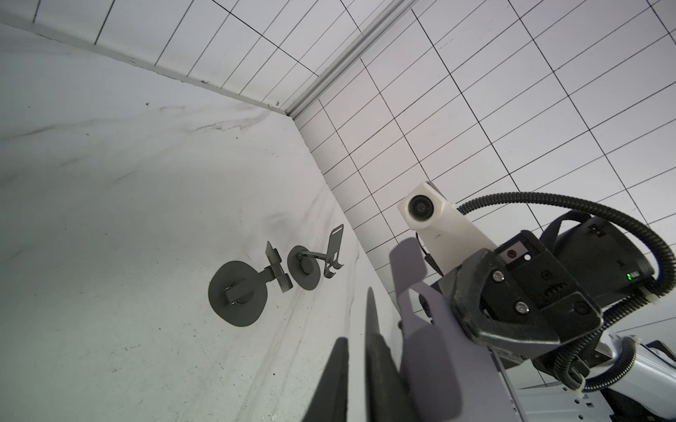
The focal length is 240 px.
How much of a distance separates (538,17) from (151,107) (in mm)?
784

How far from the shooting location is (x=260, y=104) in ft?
2.085

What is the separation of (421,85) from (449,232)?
21.56 inches

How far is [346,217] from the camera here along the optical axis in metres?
0.755

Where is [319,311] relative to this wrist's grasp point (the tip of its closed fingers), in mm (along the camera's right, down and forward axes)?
(-57, 124, 352)

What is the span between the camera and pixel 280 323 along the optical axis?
36.2 cm

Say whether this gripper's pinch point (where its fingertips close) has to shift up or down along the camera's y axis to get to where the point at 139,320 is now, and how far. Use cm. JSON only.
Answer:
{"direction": "down", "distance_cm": 4.9}

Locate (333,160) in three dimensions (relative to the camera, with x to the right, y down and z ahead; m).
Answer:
(-0.049, -0.151, 0.746)

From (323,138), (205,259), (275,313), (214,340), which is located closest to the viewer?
(214,340)

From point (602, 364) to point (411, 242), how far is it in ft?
0.914

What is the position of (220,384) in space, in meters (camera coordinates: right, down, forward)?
(-0.144, 0.179, 0.263)

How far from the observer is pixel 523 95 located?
557 millimetres

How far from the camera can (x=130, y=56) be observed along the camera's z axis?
1.246 feet

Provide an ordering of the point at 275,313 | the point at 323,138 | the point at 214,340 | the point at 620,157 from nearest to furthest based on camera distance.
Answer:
the point at 214,340, the point at 275,313, the point at 620,157, the point at 323,138

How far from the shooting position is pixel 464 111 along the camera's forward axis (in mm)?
603

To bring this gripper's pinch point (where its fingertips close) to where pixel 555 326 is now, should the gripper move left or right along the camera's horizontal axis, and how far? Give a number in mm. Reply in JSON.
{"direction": "right", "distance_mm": 129}

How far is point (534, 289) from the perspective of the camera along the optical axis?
167 millimetres

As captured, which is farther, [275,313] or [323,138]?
[323,138]

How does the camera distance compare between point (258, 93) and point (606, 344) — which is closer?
point (606, 344)

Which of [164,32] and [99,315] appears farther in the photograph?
[164,32]

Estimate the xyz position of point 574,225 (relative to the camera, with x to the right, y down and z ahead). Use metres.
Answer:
(0.197, 0.011, 0.208)

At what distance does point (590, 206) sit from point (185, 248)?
0.416 meters

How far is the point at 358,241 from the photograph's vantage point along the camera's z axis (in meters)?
0.752

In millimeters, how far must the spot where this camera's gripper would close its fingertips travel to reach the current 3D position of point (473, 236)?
151

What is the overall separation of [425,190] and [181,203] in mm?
318

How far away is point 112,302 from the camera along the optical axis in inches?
8.76

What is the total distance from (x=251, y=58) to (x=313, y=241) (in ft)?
1.290
